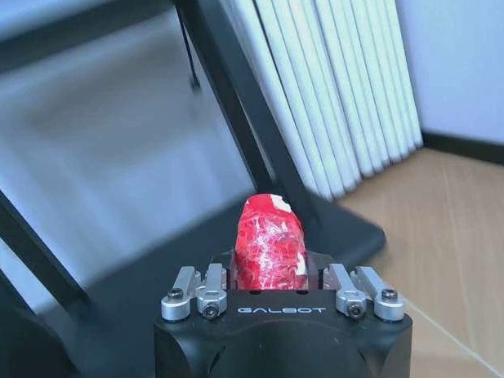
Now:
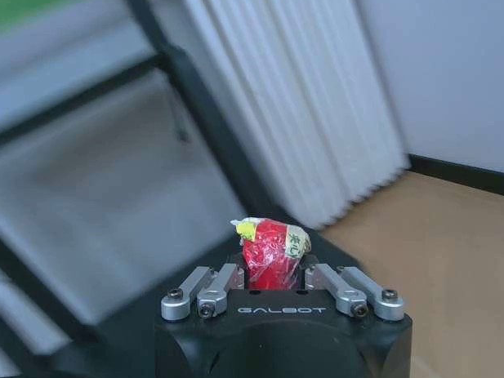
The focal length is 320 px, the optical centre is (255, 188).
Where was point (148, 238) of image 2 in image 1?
[146, 199]
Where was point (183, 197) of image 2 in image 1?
[186, 158]
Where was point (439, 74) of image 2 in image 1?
[472, 38]
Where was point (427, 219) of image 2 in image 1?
[445, 194]
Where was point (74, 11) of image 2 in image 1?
out of view
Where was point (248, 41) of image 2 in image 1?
out of view
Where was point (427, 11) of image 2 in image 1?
out of view
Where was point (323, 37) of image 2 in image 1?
out of view
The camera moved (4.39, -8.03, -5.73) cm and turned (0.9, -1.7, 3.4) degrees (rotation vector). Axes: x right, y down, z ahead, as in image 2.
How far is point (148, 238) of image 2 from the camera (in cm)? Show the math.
In image 1: (146, 199)
Lens distortion: small
Without the rotation = (146, 199) rotated by (-0.9, 1.7, -3.4) degrees = (157, 210)
Parallax in y = 210 - 238 = -28 px
Pixels from centre = 210 - 188 = 22 px
Depth = (focal length · move down - pixels from centre · move ahead) / parallax = (320 · (-8.03) - 22 · (-5.73)) / (-28) = (-2569.6 - (-126.06)) / (-28) = -2443.54 / (-28) = 87.3 cm
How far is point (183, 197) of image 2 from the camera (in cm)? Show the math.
In image 1: (186, 158)
Lens distortion: small
Without the rotation = (186, 158) rotated by (-0.9, 1.7, -3.4) degrees = (194, 167)
Parallax in y = 167 - 197 = -30 px
Pixels from centre = 167 - 188 = -21 px
Depth = (focal length · move down - pixels from centre · move ahead) / parallax = (320 · (-8.03) - (-21) · (-5.73)) / (-30) = (-2569.6 - 120.33) / (-30) = -2689.93 / (-30) = 89.7 cm
